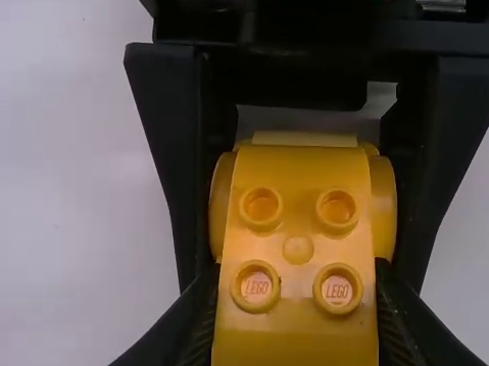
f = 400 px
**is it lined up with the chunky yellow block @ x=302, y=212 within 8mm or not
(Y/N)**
N.

